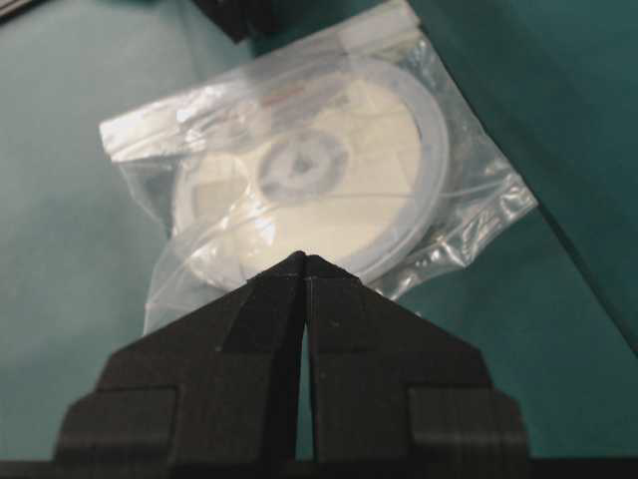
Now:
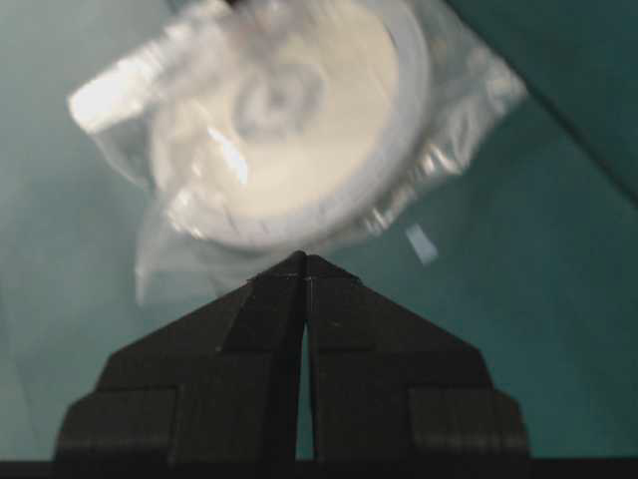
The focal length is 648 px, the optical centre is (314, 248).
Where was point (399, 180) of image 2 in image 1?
[405, 261]
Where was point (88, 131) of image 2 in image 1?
[113, 158]
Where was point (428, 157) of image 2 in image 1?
[435, 246]
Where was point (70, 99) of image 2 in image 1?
[100, 126]
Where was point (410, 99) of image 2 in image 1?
[427, 189]
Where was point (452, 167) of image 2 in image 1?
[457, 258]
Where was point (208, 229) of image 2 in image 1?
[219, 275]
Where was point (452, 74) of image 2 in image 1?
[468, 174]
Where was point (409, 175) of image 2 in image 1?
[414, 259]
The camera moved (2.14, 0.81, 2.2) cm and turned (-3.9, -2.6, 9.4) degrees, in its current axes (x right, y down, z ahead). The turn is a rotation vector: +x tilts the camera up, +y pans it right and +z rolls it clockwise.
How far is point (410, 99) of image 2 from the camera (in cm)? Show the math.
Same point in image 1: (427, 189)
Lens distortion: small
Without the rotation = (427, 189) rotated by (3.9, 2.6, -9.4) degrees = (444, 123)
Disparity in x = 444 − 410 = 34 px
Pixels from centre = 444 − 314 = 130 px
Depth = (focal length × move right − pixels from centre × move ahead) ÷ disparity = (648 × 2.14 − 130 × 2.2) ÷ 34 = (1386.72 − 286) ÷ 34 = 1100.72 ÷ 34 = 32.4 cm
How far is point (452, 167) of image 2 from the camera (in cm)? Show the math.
Same point in image 1: (457, 258)
Lens distortion: small
Without the rotation = (457, 258) rotated by (3.9, 2.6, -9.4) degrees = (485, 188)
Disparity in x = 485 − 452 = 33 px
Pixels from centre = 485 − 314 = 171 px
Depth = (focal length × move right − pixels from centre × move ahead) ÷ disparity = (648 × 2.14 − 171 × 2.2) ÷ 33 = (1386.72 − 376.2) ÷ 33 = 1010.52 ÷ 33 = 30.6 cm
